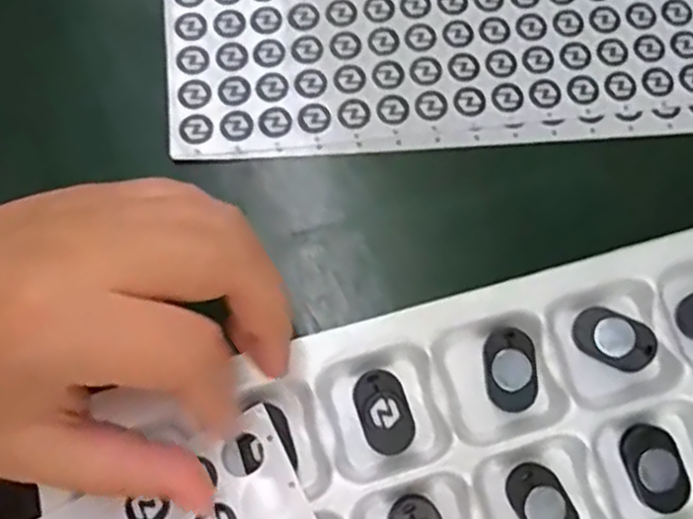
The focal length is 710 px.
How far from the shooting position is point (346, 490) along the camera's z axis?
241mm

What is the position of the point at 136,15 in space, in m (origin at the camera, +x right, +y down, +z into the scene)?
(-0.094, -0.110, 0.321)

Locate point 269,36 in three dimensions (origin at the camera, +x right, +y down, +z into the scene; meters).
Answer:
(-0.034, -0.098, 0.312)

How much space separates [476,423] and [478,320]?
0.121ft

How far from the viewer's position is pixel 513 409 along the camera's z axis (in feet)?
0.824

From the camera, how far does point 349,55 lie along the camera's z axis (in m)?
0.309

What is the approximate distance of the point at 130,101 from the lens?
33.0 cm

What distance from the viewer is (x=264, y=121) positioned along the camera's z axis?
0.992ft

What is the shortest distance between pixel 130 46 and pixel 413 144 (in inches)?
5.37

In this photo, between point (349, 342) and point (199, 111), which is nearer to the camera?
point (349, 342)

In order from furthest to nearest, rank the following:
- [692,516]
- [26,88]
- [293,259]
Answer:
[26,88]
[293,259]
[692,516]

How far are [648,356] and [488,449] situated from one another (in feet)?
0.215

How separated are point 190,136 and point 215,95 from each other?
2.2 centimetres

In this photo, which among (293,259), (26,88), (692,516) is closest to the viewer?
(692,516)

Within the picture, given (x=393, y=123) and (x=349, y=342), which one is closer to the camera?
(x=349, y=342)

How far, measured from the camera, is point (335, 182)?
0.969 feet

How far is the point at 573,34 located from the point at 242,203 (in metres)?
0.163

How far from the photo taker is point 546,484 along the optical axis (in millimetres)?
241

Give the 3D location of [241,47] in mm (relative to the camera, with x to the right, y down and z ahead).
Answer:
(-46, -93, 311)

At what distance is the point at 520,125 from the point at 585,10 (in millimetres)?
64

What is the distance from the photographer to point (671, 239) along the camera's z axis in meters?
0.254

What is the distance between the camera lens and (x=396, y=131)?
300mm
